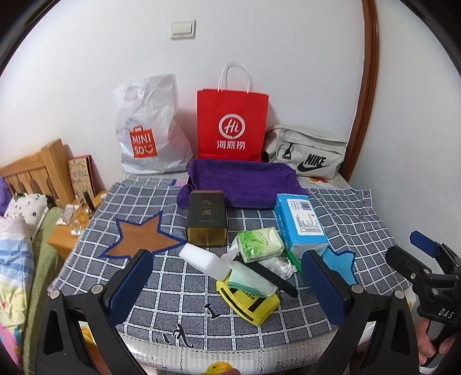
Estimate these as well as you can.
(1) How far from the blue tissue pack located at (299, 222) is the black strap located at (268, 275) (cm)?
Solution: It's about 13.9 centimeters.
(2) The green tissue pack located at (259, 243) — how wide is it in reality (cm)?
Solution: Maybe 5.6 centimeters.
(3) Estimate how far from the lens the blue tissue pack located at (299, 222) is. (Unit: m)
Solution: Roughly 0.355 meters.
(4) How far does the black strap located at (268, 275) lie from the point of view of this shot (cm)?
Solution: I'd estimate 28.1 centimeters.
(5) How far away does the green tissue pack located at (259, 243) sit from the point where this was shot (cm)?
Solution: 29.0 centimeters, roughly.
